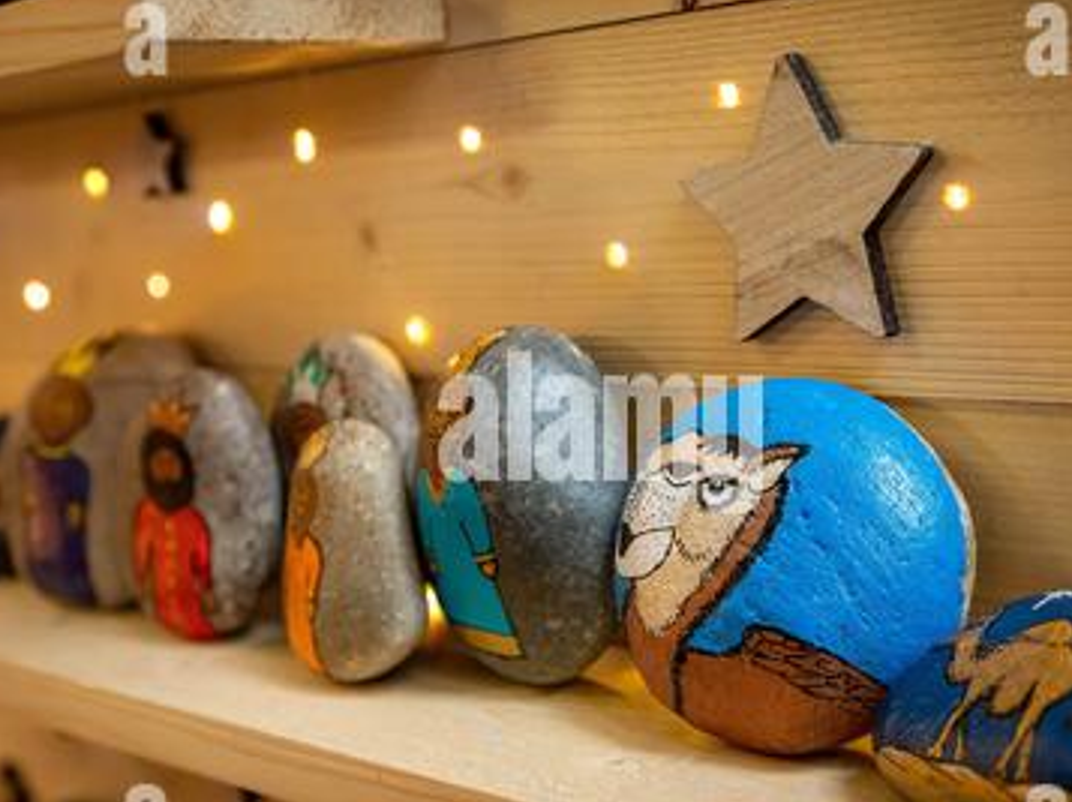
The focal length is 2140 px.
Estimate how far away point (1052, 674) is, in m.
0.405
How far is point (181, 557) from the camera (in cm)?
54.7
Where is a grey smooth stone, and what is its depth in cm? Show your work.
Pixel: (529, 521)
Edges: (526, 328), (532, 683)
Size in pixels = √((532 - 526)² + (683 - 328)²) = 355 px
Real size ≈ 8.0 cm
Depth = focal length · real size / size in pixels = 2140 · 8.0 / 355 = 48.2 cm
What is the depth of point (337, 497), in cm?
50.5
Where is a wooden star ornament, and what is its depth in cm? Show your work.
Pixel: (809, 211)
Edges: (794, 55), (818, 304)
Size in pixels = √((818 - 794)² + (304 - 55)²) = 250 px
Real size ≈ 5.5 cm
Depth = focal length · real size / size in pixels = 2140 · 5.5 / 250 = 47.1 cm
